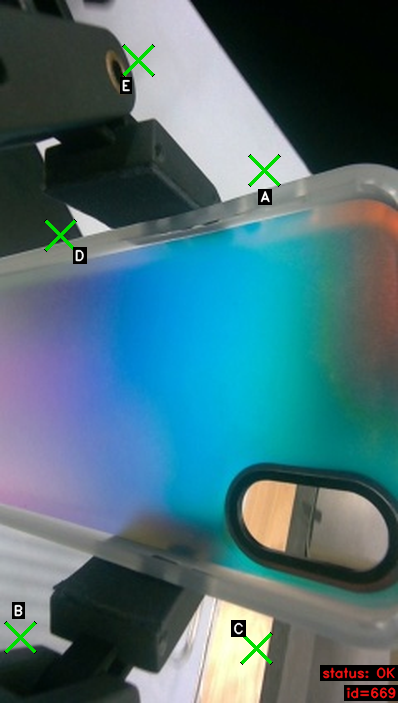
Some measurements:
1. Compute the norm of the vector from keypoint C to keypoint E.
0.606 m
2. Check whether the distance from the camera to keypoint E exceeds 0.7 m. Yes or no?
no
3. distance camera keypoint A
0.490 m
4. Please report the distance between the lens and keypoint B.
0.210 m
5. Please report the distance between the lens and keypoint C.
0.351 m
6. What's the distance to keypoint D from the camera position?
0.278 m
